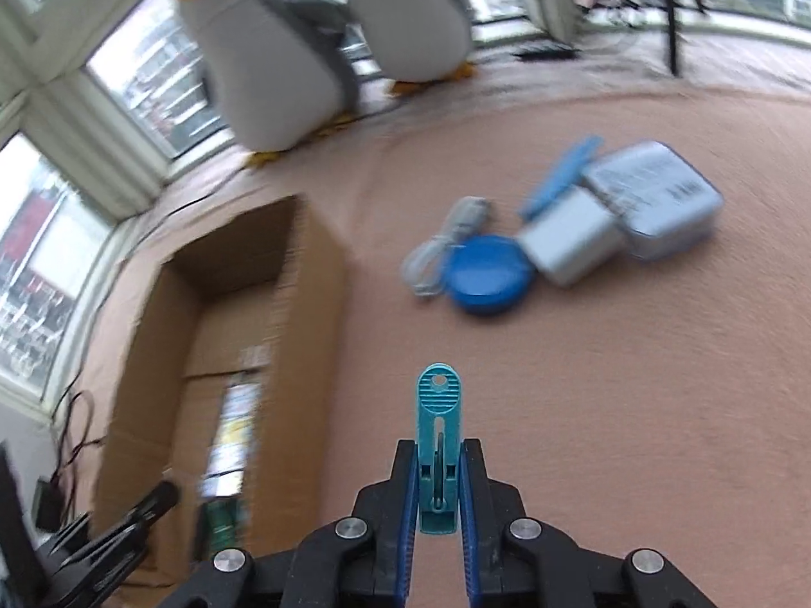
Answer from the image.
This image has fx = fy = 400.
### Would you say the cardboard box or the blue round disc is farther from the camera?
The cardboard box

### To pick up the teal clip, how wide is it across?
1.2 centimetres

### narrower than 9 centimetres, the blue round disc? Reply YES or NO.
YES

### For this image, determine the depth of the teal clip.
11.3 centimetres

